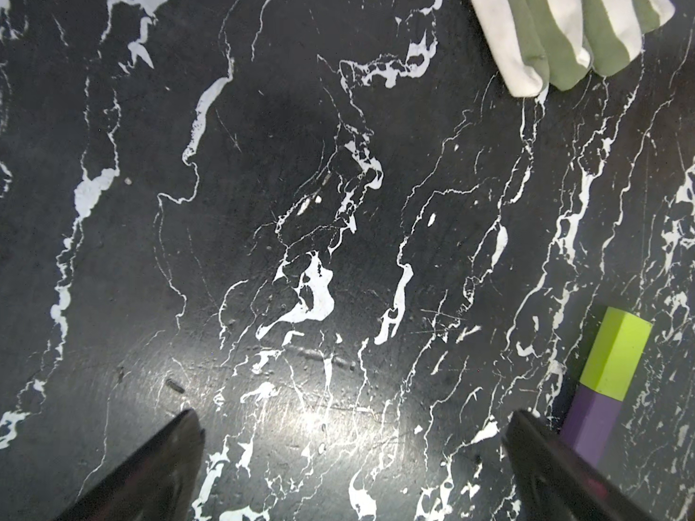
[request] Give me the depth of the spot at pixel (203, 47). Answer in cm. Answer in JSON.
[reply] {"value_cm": 16.7}
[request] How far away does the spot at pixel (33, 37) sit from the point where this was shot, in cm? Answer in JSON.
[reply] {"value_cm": 15.3}
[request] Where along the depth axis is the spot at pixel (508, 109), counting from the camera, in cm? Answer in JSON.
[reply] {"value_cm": 20.3}
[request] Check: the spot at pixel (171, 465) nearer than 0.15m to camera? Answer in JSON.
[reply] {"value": true}
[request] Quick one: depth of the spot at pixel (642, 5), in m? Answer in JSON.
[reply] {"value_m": 0.198}
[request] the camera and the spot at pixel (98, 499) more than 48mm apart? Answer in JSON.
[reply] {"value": true}
